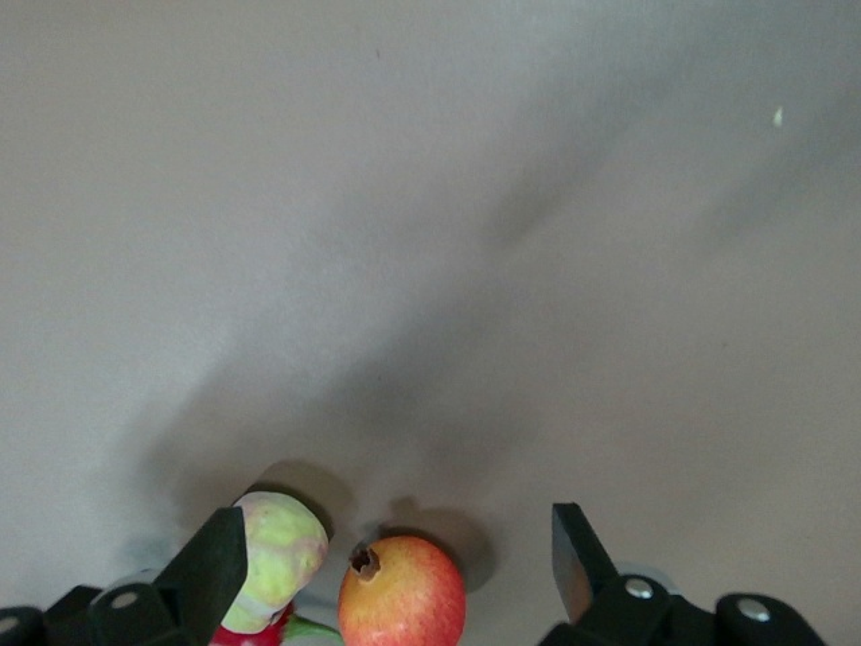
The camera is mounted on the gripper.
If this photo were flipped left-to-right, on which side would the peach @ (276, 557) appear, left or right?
right
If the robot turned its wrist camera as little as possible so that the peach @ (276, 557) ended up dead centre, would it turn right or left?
left
